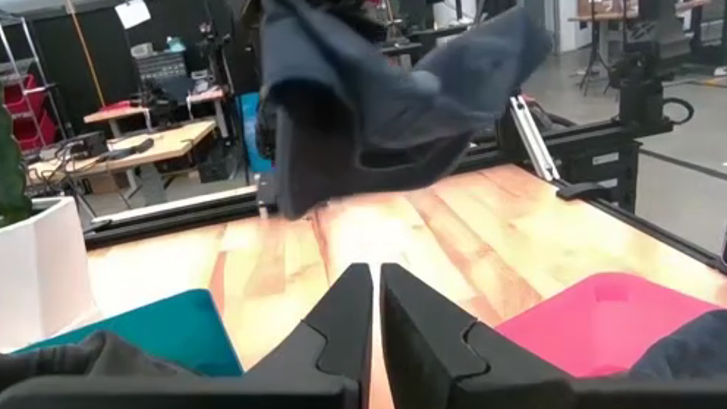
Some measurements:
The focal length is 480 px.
Of the two, point (x=232, y=125) and point (x=210, y=128), which is closest to the camera? Tell me briefly. Answer: Between point (x=210, y=128) and point (x=232, y=125), the nearer to the camera turns out to be point (x=210, y=128).
Based on this photo, what's the distance between point (x=183, y=59) and point (x=210, y=128) (cm)? No need to be exact. Tell me briefly. Answer: The vector from point (x=183, y=59) to point (x=210, y=128) has a length of 233 cm.
Which object lies further away from the lens, point (x=519, y=356) or point (x=598, y=150)? Tell me briefly. Answer: Ranking point (x=519, y=356) and point (x=598, y=150) by depth, the farther comes out as point (x=598, y=150).
What is the depth value of point (x=183, y=59) (cm)? No need to be exact. Tell me briefly. Answer: Along the camera's viewing axis, point (x=183, y=59) is 416 cm out.
Which is nearer to us in this shot, point (x=430, y=197) or point (x=282, y=393)? Tell me briefly. Answer: Between point (x=430, y=197) and point (x=282, y=393), the one more in the foreground is point (x=282, y=393).
